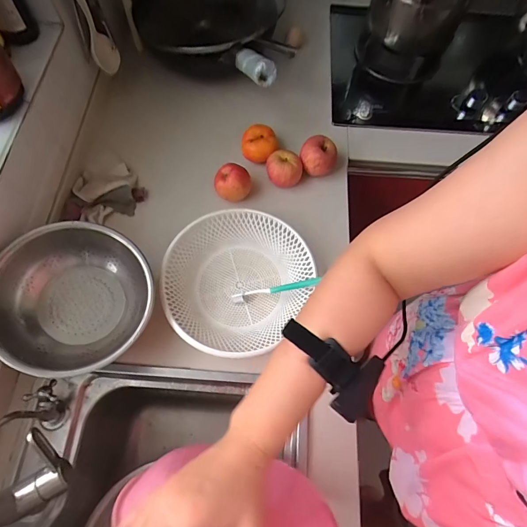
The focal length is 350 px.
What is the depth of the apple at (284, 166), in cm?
71.6
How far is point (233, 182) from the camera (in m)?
0.657
